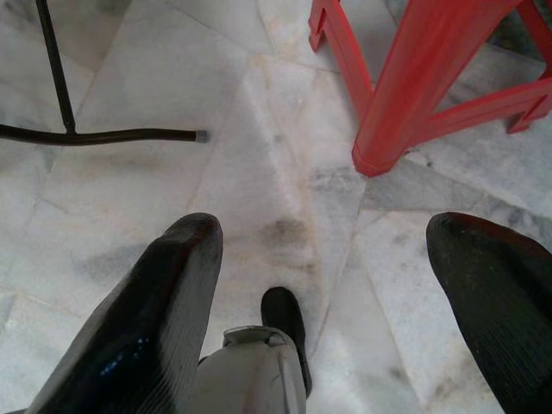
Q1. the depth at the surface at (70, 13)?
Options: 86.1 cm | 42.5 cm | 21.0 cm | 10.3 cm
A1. 86.1 cm

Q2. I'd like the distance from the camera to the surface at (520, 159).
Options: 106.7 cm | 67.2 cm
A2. 67.2 cm

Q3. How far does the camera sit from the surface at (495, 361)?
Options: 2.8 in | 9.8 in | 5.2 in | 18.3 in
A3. 2.8 in

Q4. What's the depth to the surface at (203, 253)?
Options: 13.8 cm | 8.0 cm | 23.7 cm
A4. 8.0 cm

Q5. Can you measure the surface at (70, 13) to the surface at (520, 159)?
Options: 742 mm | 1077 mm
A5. 1077 mm

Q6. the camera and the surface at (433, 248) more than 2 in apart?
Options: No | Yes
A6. Yes

